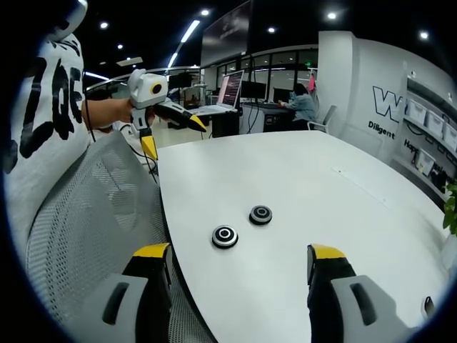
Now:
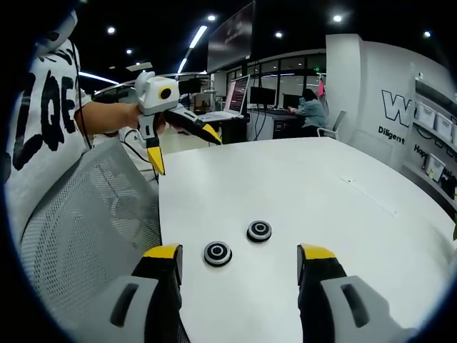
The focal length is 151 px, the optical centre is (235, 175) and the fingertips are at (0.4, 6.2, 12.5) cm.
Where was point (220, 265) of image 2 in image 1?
[228, 247]
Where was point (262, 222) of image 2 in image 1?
[263, 207]
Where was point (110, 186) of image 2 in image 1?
[112, 179]
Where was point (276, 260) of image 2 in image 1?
[278, 242]
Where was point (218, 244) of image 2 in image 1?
[225, 227]
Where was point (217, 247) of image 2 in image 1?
[224, 230]
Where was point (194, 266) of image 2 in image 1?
[203, 250]
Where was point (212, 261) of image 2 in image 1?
[220, 244]
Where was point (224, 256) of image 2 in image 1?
[231, 239]
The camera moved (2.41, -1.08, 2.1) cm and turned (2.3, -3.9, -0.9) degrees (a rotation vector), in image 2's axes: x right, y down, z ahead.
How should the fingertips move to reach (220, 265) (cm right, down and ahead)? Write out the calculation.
Match in image 1: (228, 247)
Lens distortion: too large to triangulate
Estimated depth ≈ 20.1 cm
Right of the camera ≈ -2.3 cm
Down from the camera ≈ 13.8 cm
From the fingertips = (right, down, depth) − fingertips = (-2.3, 13.8, 20.1) − (0.4, 6.2, 12.5) = (-2.7, 7.6, 7.6) cm
Would the fingertips close on that exact spot? no
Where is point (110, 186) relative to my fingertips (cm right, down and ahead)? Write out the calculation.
Match in image 1: (112, 179)
Lens distortion: too large to triangulate
Estimated depth ≈ 20.1 cm
Right of the camera ≈ -22.4 cm
Down from the camera ≈ 2.1 cm
From the fingertips = (right, down, depth) − fingertips = (-22.4, 2.1, 20.1) − (0.4, 6.2, 12.5) = (-22.8, -4.1, 7.6) cm
Would the fingertips close on that exact spot? no
